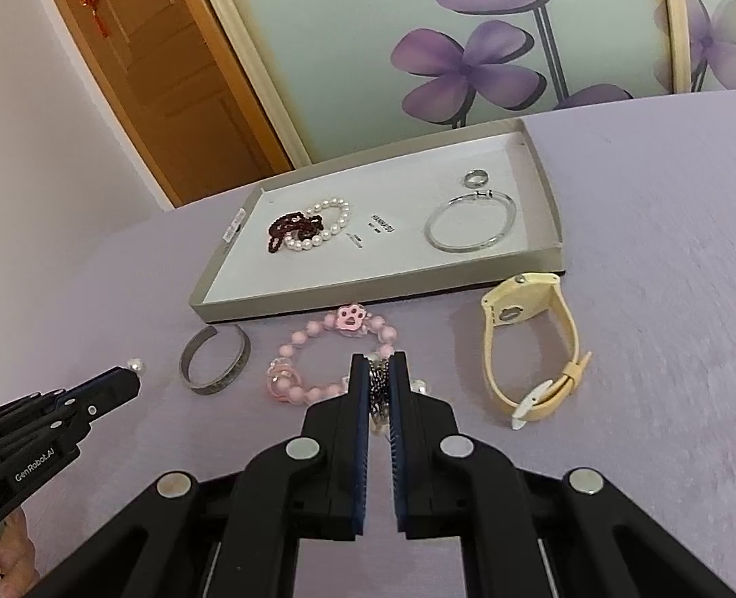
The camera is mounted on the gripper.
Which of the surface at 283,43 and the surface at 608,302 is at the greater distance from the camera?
the surface at 283,43
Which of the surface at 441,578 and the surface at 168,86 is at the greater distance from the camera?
the surface at 168,86
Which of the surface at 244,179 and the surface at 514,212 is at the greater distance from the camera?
the surface at 244,179
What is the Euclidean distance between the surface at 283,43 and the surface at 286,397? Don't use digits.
twenty-nine inches
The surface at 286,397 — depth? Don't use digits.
eleven inches
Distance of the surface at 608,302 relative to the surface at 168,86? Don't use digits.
sixty-eight inches
